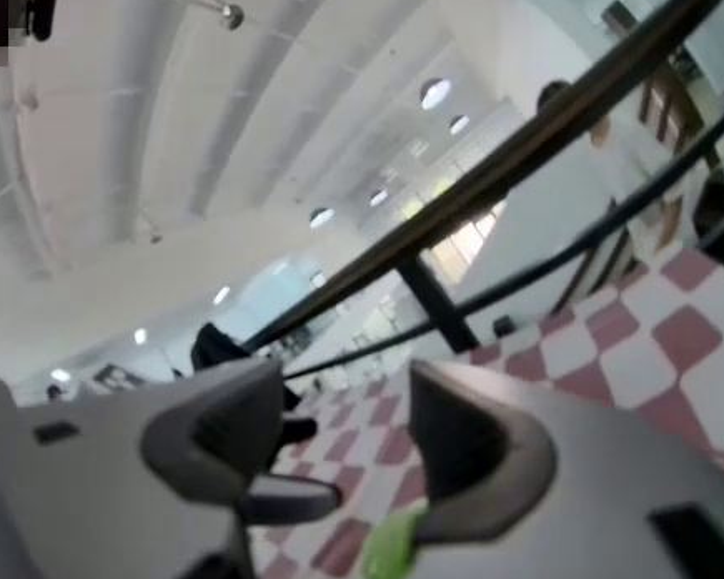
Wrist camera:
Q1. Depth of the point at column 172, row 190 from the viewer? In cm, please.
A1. That's 323.2 cm.

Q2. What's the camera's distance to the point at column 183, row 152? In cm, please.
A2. Roughly 276.3 cm from the viewpoint.

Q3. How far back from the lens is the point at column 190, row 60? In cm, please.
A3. Roughly 162.8 cm from the viewpoint.

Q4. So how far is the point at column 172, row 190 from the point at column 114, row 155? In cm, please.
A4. Approximately 130.6 cm.

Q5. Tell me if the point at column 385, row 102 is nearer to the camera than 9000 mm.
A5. Yes

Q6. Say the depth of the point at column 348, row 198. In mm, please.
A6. It's about 6450 mm away.

